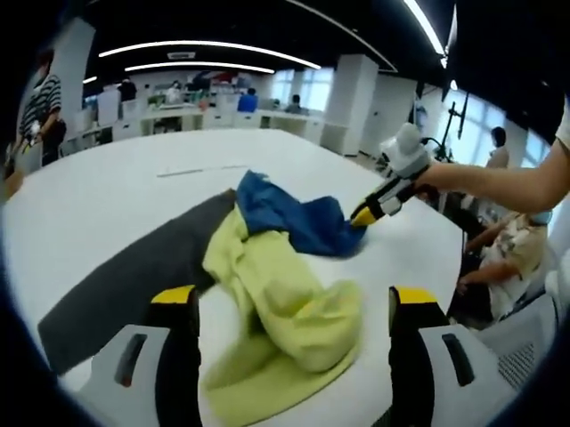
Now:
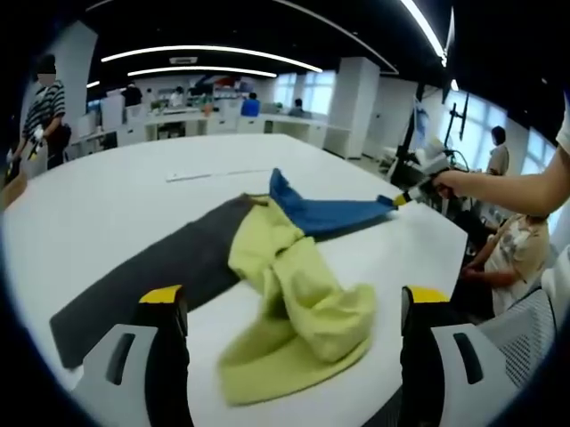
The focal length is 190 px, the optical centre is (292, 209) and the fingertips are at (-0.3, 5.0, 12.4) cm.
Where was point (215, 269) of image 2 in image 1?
[190, 271]
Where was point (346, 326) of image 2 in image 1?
[333, 334]
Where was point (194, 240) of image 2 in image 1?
[173, 239]
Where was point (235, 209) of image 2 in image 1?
[218, 205]
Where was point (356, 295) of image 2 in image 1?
[339, 296]
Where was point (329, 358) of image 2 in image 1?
[319, 368]
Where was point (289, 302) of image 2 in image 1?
[264, 312]
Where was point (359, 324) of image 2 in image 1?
[345, 329]
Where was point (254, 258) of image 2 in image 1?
[228, 258]
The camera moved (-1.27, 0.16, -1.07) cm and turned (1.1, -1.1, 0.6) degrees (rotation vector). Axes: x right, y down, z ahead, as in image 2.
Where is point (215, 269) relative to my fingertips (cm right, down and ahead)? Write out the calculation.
In image 1: (190, 271)
Lens distortion: too large to triangulate
Depth by eye ≈ 21.7 cm
Right of the camera ≈ -9.8 cm
Down from the camera ≈ 7.6 cm
From the fingertips = (right, down, depth) - fingertips = (-9.8, 7.6, 21.7) - (-0.3, 5.0, 12.4) = (-9.5, 2.6, 9.3) cm
Would closing now pinch that exact spot? no
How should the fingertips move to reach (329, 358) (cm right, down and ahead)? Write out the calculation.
In image 1: (319, 368)
Lens distortion: too large to triangulate
Depth by eye ≈ 13.5 cm
Right of the camera ≈ 3.5 cm
Down from the camera ≈ 14.0 cm
From the fingertips = (right, down, depth) - fingertips = (3.5, 14.0, 13.5) - (-0.3, 5.0, 12.4) = (3.8, 9.0, 1.1) cm
Would closing now pinch that exact spot? no
